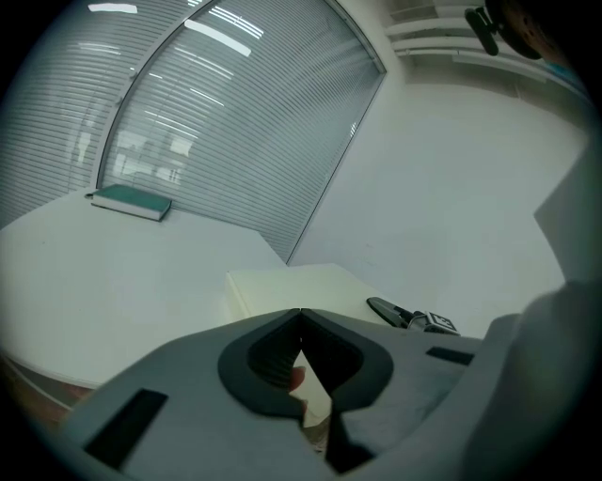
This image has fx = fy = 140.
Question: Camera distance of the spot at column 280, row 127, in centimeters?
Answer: 56.3 cm

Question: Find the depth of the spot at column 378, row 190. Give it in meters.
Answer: 0.796 m

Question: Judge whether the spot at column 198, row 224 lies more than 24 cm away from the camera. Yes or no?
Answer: yes

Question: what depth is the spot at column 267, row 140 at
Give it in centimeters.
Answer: 56.3 cm

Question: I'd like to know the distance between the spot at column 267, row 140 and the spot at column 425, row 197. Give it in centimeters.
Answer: 91.1 cm

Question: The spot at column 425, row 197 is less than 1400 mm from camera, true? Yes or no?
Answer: yes

